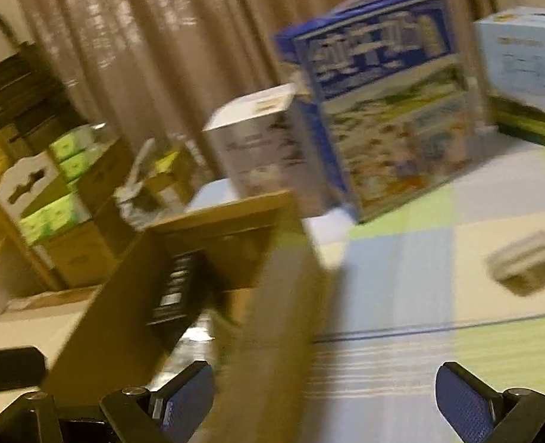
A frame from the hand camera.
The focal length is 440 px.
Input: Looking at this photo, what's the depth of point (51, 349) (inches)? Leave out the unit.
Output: 47.9
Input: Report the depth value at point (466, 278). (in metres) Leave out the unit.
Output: 0.460
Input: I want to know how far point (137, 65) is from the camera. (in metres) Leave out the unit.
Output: 1.780
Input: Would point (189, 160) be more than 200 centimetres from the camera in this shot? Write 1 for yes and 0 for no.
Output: 0
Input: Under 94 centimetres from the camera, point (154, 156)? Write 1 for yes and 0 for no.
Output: 0
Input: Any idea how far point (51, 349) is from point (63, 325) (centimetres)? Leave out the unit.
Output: 10.0
